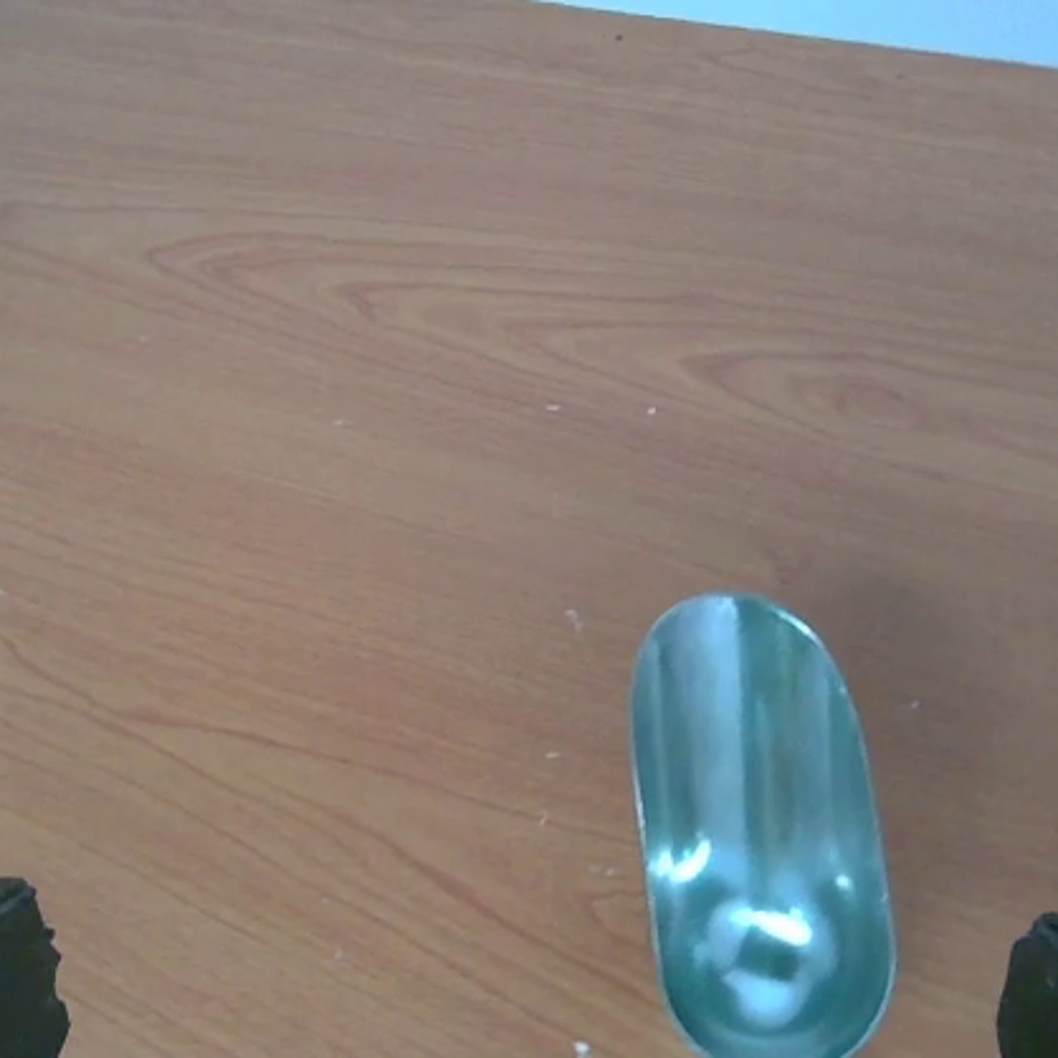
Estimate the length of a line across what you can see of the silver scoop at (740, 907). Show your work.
True span ≈ 5.6 cm
Edges: (652, 919), (886, 888)
Apparent span = √((886 - 652)² + (919 - 888)²) = 236 px
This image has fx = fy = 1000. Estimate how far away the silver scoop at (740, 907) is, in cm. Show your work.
Distance = focal length · true span / apparent span = 1000 · 5.6 / 236 = 23.7 cm
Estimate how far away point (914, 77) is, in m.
0.421
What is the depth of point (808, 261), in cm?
38.0
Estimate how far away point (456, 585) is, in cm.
33.3
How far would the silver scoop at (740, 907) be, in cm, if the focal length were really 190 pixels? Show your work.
Distance = focal length · true span / apparent span = 190 · 5.6 / 236 = 4.5 cm
